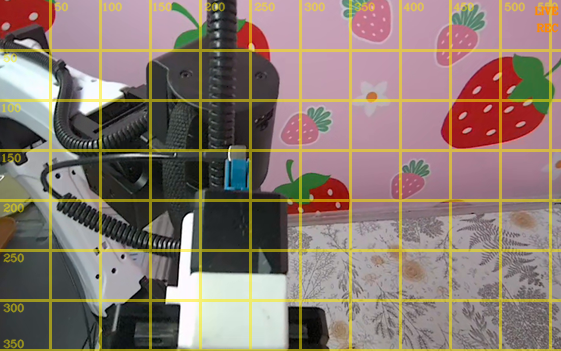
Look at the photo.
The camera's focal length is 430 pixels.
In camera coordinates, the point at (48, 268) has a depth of 748 millimeters.
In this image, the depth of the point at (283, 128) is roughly 776 millimeters.
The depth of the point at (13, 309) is 686 millimeters.
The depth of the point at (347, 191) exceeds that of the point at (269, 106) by 655 millimeters.
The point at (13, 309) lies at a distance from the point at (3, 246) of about 149 millimeters.
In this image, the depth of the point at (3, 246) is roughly 781 millimeters.
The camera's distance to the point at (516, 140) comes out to 818 millimeters.
